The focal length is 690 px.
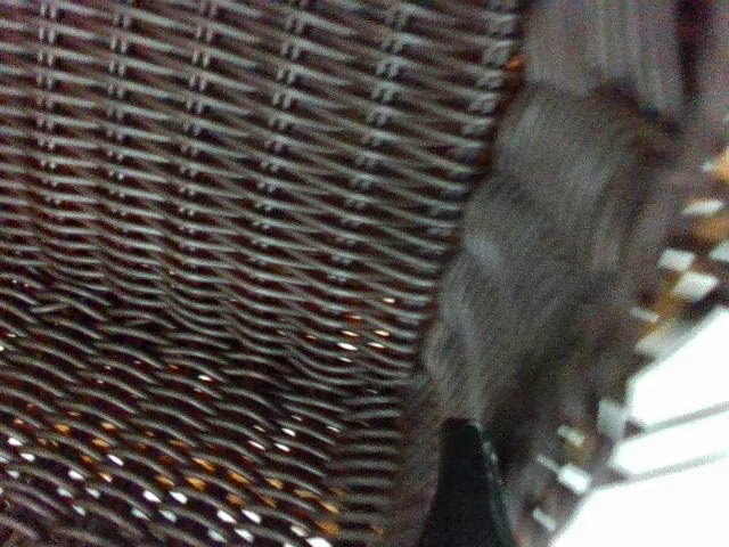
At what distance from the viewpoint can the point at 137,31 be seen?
0.835 feet

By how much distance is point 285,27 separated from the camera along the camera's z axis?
0.795 ft

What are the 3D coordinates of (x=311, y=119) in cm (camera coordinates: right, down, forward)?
(-1.7, -5.9, 25.4)

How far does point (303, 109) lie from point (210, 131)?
0.04 metres

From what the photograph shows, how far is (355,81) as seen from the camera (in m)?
0.24

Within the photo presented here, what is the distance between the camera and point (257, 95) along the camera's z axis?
0.25m

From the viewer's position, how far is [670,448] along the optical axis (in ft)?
0.97

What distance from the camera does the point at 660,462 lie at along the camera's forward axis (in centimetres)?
29.9

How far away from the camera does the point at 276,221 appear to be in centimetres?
27.4

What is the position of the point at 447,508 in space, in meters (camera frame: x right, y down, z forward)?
(0.012, 0.031, 0.095)

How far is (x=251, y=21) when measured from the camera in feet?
0.80

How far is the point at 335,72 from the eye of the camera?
24.5cm

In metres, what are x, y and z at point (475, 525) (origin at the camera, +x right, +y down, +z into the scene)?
(0.015, 0.032, 0.090)
